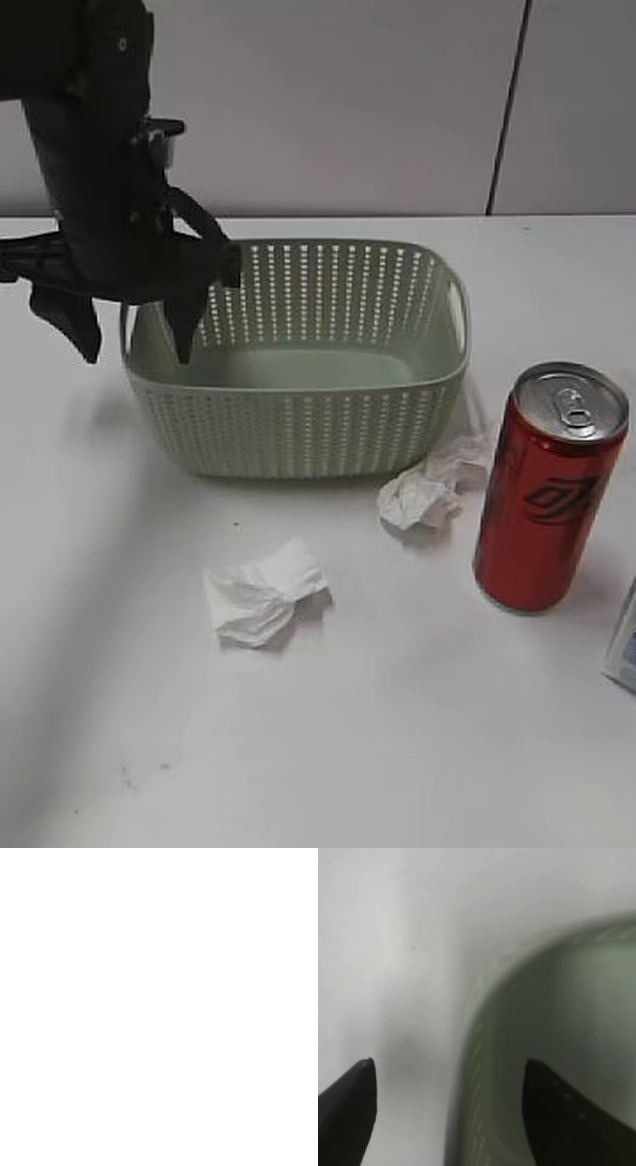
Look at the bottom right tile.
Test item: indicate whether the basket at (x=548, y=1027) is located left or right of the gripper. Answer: My answer: right.
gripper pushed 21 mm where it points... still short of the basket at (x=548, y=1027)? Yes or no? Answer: Yes.
